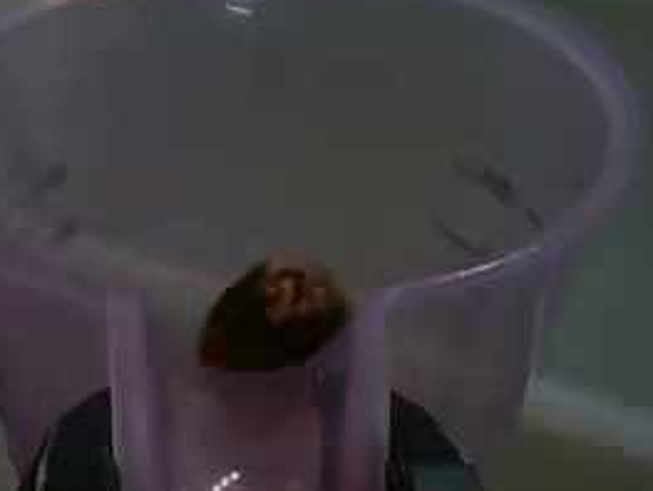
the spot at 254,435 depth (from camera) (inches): 4.1
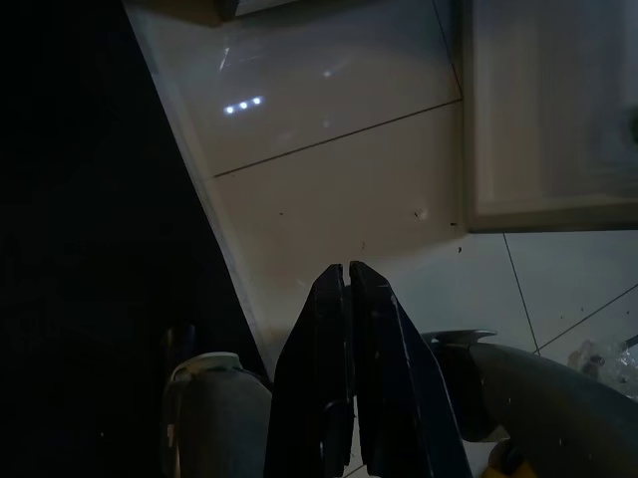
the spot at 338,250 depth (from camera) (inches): 29.0
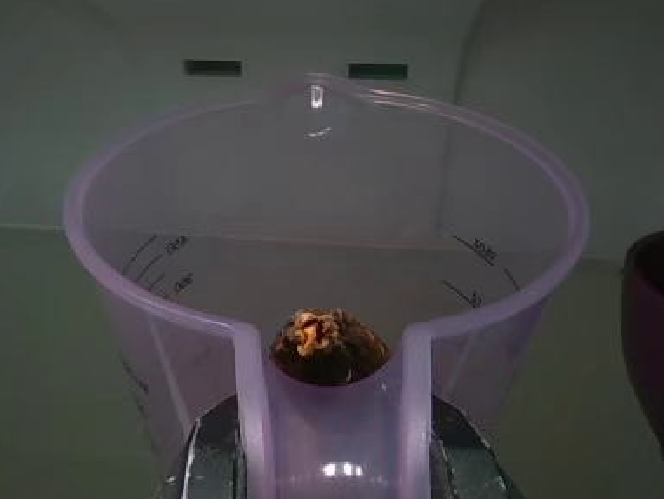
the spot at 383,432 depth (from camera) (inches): 3.6
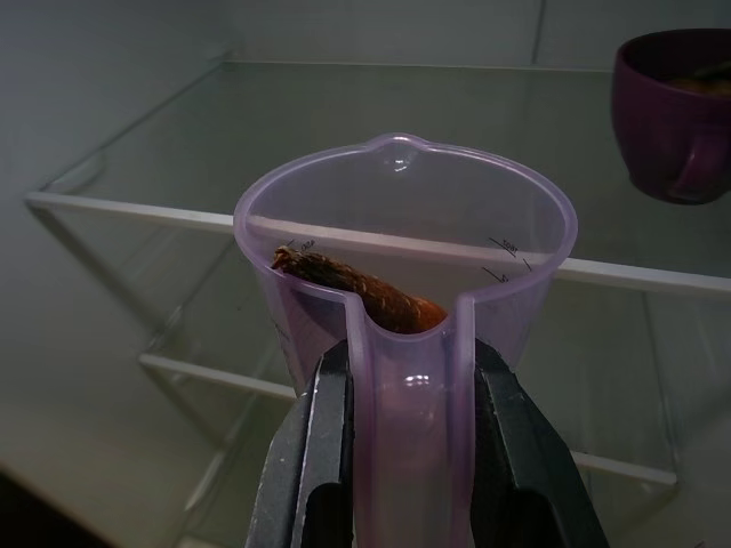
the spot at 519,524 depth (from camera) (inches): 2.7
